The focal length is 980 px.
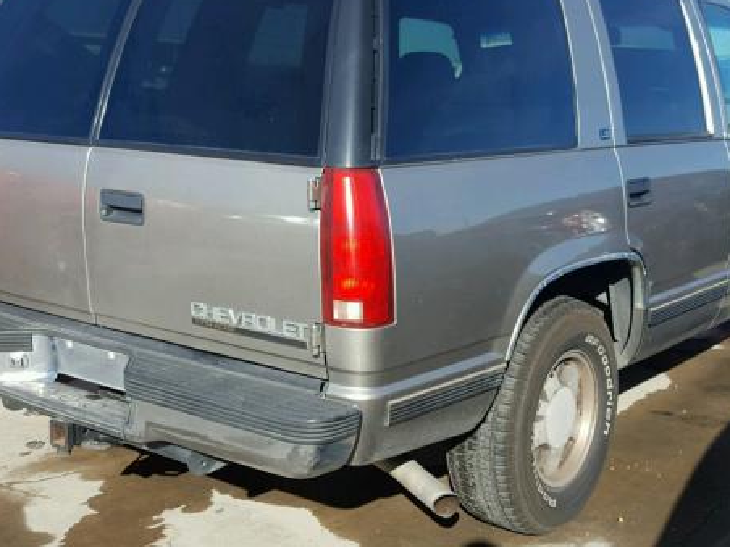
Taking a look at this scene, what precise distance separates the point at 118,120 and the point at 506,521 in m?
1.84

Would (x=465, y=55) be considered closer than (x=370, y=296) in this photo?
No

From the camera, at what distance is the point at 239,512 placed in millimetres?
3686

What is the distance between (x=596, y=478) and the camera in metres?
3.74

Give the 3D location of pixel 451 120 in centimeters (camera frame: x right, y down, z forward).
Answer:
(26, -46, 290)

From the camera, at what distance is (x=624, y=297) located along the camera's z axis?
373cm

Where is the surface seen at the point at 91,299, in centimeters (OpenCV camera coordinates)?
(-86, 8, 310)

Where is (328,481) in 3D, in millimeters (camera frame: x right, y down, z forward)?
(-145, 834, 3977)

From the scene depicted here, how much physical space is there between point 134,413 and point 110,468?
1.30m

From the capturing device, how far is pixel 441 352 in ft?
9.23

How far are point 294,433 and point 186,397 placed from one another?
1.22ft

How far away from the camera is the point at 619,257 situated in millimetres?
3469

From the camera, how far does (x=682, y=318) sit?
409cm

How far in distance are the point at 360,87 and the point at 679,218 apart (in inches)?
70.7

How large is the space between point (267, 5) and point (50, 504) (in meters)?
2.08

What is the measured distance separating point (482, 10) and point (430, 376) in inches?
47.5

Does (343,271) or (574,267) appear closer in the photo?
(343,271)

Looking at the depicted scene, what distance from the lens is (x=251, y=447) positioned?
8.60 ft

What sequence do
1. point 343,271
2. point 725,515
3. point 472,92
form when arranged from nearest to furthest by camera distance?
point 343,271 → point 472,92 → point 725,515

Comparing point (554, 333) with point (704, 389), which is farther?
point (704, 389)

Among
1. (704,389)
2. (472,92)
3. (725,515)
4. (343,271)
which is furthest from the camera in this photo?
(704,389)

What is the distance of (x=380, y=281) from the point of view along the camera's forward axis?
2.58 meters

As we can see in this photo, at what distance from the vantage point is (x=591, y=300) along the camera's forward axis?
12.4ft
